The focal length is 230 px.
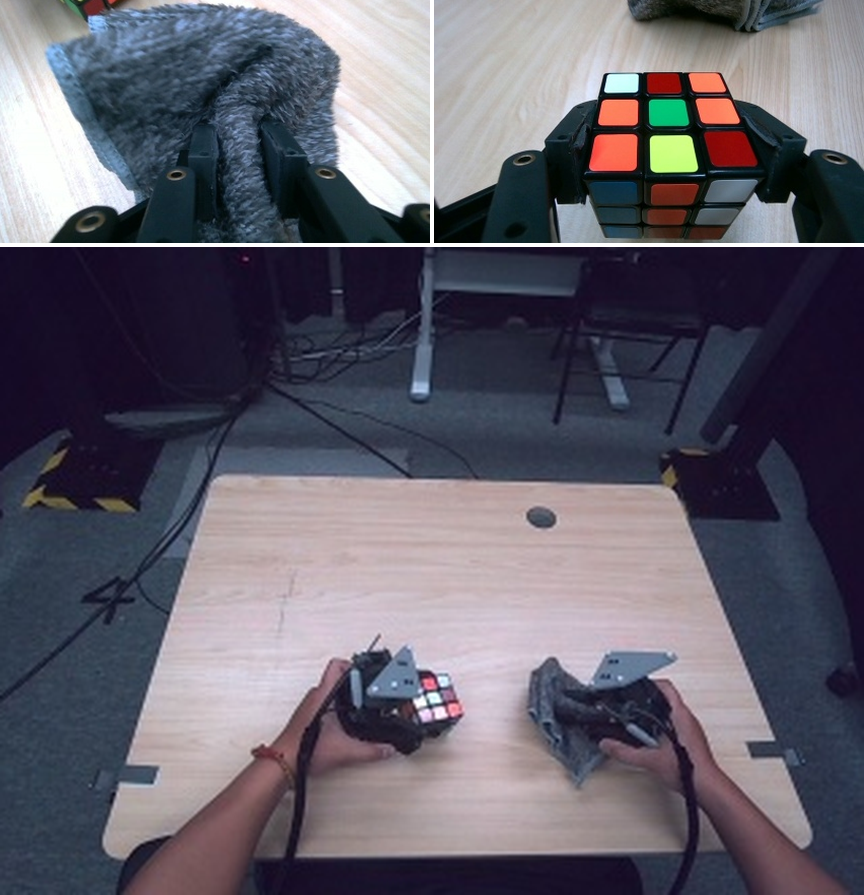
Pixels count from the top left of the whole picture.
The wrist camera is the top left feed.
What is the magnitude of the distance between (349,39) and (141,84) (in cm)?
17.0

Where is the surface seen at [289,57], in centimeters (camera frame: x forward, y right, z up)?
(8.8, 2.9, 2.5)

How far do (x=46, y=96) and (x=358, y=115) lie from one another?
20.2 cm

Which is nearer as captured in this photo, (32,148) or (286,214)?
(286,214)

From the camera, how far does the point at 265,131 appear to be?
0.275 ft

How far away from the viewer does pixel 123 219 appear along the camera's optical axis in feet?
0.203

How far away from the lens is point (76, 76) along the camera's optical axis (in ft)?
0.221

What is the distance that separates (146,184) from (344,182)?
6.5 centimetres

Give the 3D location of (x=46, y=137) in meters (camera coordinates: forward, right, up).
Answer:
(0.135, -0.099, -0.010)

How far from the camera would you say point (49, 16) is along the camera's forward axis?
17.7 cm

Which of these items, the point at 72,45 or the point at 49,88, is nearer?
the point at 72,45

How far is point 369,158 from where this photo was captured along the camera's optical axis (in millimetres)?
136

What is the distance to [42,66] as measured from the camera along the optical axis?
0.157 meters

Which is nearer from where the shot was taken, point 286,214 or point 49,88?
point 286,214

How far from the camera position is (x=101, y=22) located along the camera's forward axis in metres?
0.079

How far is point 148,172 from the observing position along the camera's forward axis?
85mm

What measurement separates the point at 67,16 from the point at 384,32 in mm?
250
